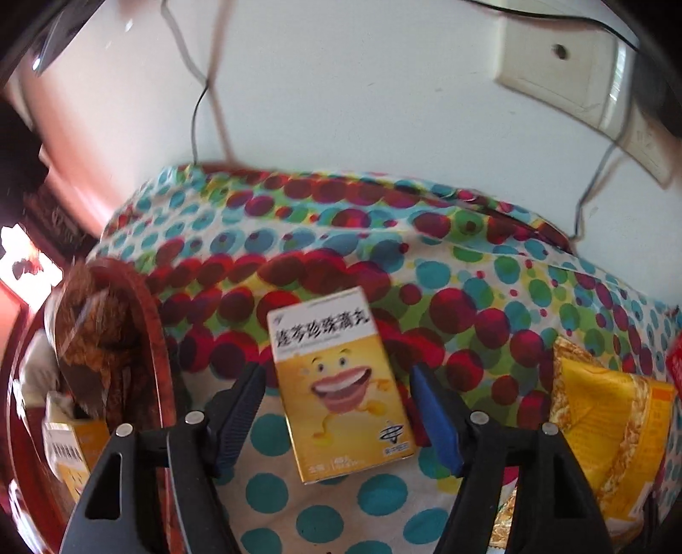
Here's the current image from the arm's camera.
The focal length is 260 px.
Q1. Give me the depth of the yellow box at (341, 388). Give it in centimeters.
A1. 10.6

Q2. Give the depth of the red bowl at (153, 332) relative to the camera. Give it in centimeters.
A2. 12.2

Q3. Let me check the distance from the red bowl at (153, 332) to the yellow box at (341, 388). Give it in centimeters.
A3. 11.0

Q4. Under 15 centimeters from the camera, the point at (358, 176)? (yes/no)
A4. No.

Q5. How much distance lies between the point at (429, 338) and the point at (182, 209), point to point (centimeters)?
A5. 27.2

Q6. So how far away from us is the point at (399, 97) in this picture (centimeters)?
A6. 14.7

